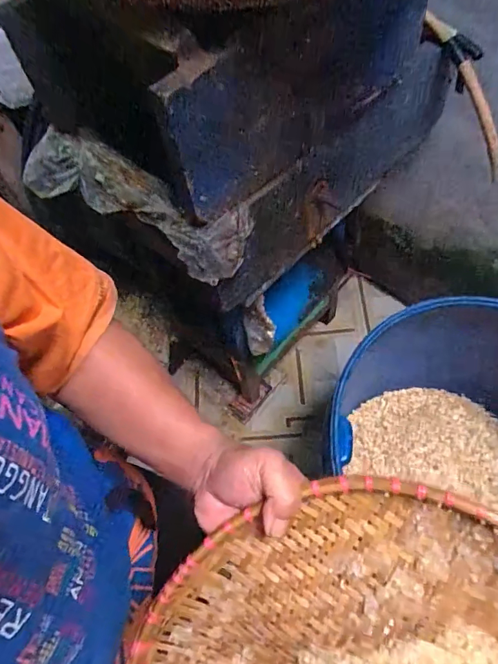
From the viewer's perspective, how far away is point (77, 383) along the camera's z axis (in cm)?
38.2

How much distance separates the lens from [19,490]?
0.252 meters

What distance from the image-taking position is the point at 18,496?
25.1 centimetres

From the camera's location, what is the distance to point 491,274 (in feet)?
3.782

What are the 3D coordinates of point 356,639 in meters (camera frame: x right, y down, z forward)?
(0.080, 0.228, 0.335)

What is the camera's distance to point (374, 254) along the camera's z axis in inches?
54.12

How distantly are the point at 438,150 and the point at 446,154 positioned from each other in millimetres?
18

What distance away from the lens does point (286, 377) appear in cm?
144.1

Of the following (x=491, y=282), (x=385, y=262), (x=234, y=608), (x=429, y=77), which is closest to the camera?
(x=234, y=608)

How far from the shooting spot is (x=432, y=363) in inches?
41.49

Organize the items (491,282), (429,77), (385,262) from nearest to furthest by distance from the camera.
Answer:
(429,77)
(491,282)
(385,262)

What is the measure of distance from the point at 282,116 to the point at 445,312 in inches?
21.16

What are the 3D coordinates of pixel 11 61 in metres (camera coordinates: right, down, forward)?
(-0.464, -0.528, 0.882)

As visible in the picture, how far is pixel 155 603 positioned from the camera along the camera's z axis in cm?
33.7

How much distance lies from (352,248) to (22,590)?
4.190 feet

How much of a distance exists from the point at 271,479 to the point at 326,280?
0.828 m

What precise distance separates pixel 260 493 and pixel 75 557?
5.38 inches

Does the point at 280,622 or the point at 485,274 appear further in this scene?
the point at 485,274

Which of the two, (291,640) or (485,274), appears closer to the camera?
(291,640)

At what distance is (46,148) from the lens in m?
0.734

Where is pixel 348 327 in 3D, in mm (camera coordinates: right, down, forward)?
(328, -16, 1488)

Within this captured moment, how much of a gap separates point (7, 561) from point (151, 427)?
143mm

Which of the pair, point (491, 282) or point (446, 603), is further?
point (491, 282)
